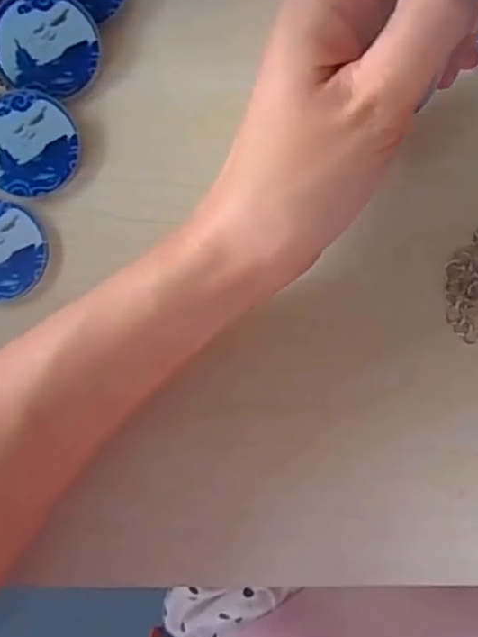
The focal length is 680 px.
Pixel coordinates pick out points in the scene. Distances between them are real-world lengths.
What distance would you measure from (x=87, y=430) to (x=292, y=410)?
0.258 feet

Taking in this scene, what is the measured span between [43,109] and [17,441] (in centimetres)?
12.7

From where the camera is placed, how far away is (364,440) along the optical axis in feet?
0.878

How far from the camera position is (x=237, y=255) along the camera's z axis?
204 mm

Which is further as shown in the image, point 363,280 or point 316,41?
point 363,280

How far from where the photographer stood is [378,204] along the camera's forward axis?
0.254 m

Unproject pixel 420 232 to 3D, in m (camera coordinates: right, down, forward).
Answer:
(0.070, -0.033, 0.256)

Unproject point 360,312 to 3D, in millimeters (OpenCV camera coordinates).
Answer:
(47, -3, 261)

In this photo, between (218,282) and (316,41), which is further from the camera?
(218,282)

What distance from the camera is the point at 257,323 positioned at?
25.4cm

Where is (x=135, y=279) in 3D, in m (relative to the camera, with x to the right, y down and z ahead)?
(-0.032, -0.012, 0.214)

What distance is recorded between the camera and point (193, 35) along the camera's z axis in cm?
26.7

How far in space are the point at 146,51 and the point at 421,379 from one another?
16.8cm

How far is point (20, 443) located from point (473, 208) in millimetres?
183

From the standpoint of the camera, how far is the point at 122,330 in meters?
0.210

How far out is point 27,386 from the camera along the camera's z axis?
21.5cm

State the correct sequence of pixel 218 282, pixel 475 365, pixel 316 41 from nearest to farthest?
pixel 316 41, pixel 218 282, pixel 475 365

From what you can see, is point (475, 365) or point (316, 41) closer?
point (316, 41)

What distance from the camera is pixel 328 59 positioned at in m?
0.185

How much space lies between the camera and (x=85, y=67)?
0.872ft

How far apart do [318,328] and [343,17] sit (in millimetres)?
116

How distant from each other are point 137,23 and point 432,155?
0.417 feet

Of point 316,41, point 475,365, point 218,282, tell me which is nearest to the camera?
point 316,41
